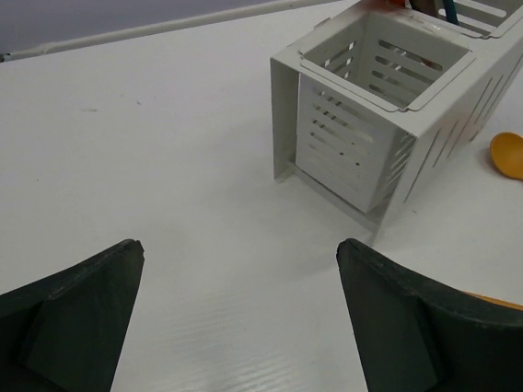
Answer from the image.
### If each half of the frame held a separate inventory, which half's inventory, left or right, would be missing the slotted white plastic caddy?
left

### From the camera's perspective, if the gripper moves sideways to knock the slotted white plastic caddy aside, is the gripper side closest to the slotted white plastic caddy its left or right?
right

